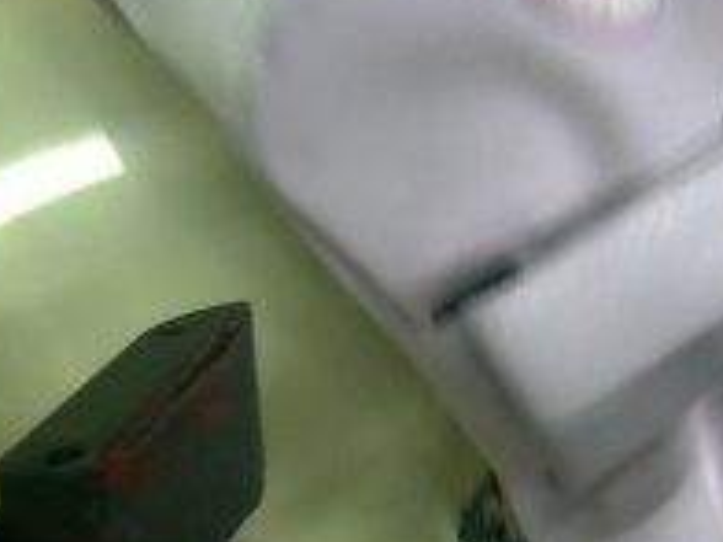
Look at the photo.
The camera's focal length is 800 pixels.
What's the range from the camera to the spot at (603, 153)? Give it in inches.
4.2 in.
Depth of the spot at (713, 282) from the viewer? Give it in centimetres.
10.1 cm.
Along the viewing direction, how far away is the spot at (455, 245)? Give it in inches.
4.4 in.
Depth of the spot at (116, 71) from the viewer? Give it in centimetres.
16.7 cm.
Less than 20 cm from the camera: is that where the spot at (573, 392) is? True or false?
True.
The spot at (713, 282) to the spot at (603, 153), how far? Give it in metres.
0.023 m.
